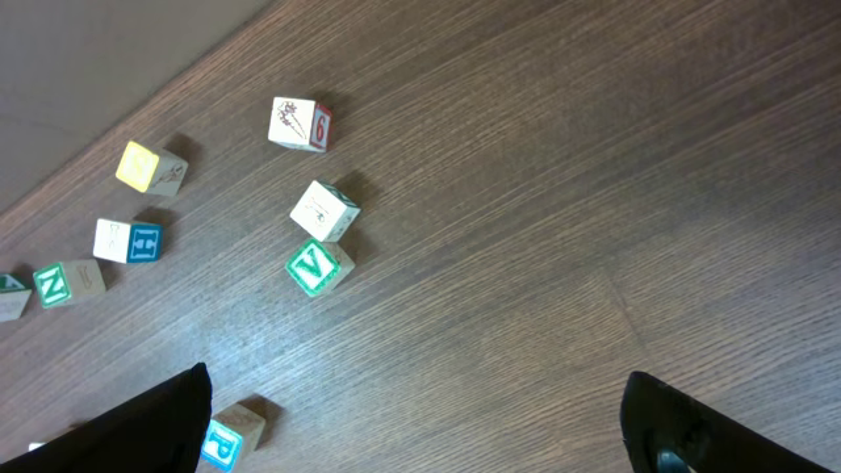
Splitting the photo down the middle, which half would be safe to throw away if the yellow cube at pixel (153, 170) is needed, right or left?
A. right
B. left
Answer: A
Is this statement false or true: the white cube at pixel (325, 212) is not to the left of the blue-bordered cube at pixel (126, 242)?
A. true
B. false
Answer: A
Counting everything to the gripper's left as seen by the camera, is the white cube at pixel (325, 212) one of the things counted?
A. no
B. yes
Answer: B
From the camera's view, to catch the green-lettered cube at pixel (319, 264) before it topples sideways into the blue-bordered cube at pixel (126, 242), put the support on its right or left side?
A. left
B. right
Answer: A
Would the yellow cube at pixel (153, 170) sit on the right once the photo is rotated through 180 degrees?
A. yes
B. no
Answer: A
